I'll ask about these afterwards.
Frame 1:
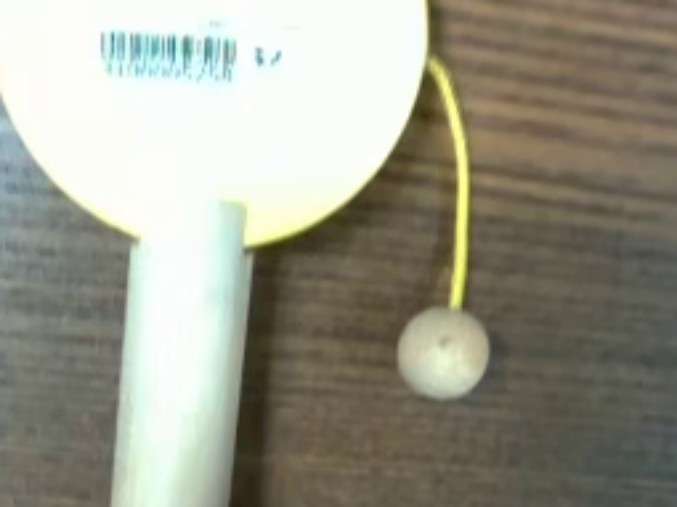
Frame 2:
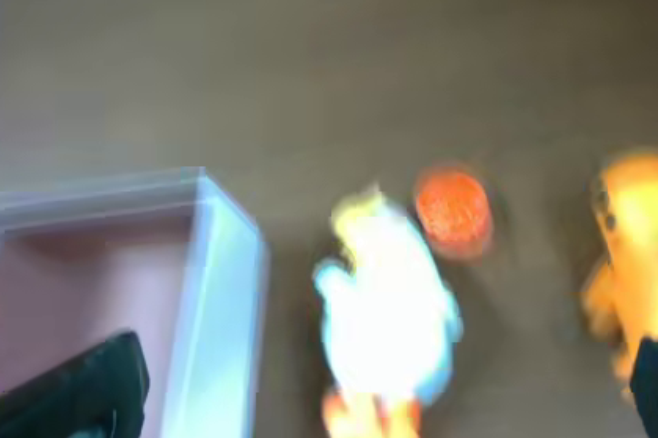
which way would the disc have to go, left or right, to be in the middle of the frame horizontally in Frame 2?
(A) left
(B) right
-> (A)
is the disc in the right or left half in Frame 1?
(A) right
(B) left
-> (B)
